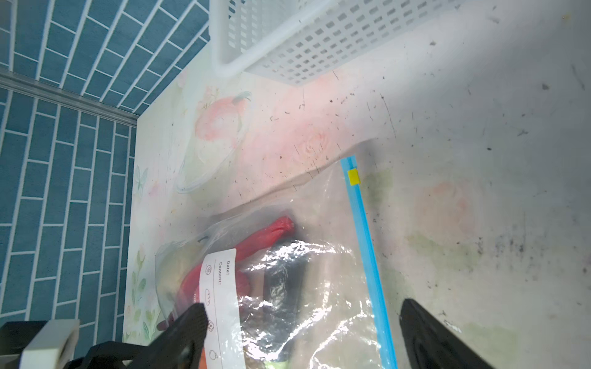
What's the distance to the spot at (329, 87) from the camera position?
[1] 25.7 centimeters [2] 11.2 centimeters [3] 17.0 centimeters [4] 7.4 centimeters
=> [1]
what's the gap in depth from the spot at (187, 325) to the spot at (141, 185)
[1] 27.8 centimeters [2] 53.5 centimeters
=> [2]
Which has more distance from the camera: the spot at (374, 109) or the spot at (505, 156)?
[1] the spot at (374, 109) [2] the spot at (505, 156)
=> [1]
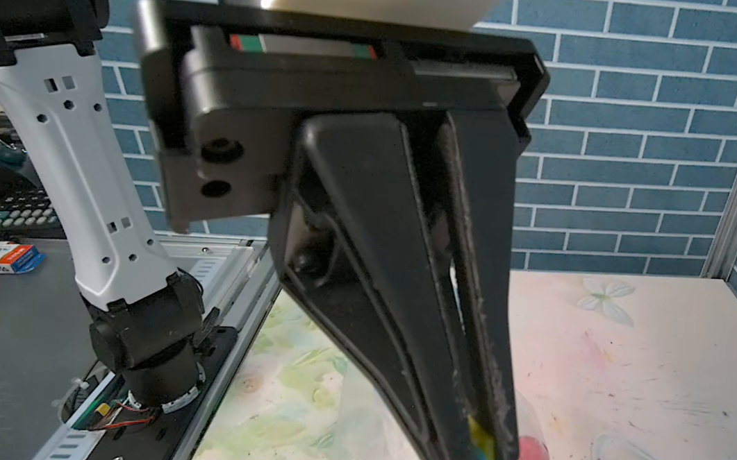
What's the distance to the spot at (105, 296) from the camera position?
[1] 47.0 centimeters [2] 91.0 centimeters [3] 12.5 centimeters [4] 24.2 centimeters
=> [1]
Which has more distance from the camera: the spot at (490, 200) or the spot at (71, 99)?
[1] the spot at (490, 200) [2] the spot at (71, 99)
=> [2]
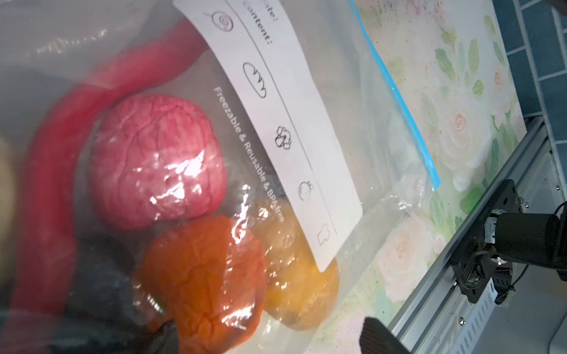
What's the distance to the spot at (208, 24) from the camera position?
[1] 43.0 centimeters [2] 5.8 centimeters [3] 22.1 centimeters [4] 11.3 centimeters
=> [4]
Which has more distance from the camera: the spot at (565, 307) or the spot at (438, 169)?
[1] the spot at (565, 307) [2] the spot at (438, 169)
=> [1]
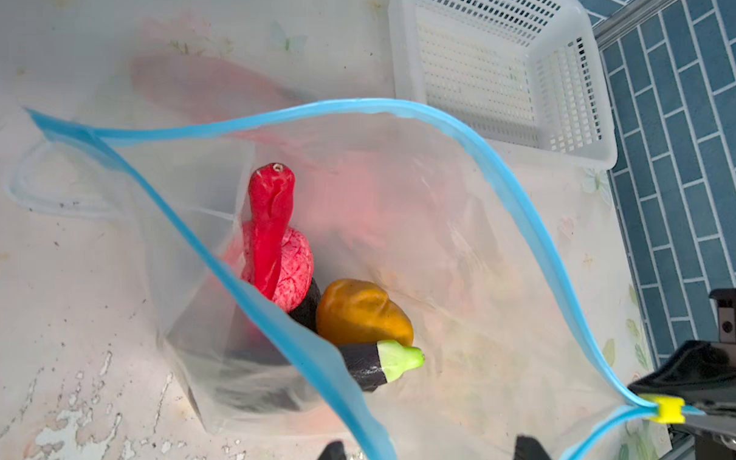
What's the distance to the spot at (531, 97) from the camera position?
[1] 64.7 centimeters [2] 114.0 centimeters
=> [1]
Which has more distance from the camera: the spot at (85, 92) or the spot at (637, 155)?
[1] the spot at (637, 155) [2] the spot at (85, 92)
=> [1]
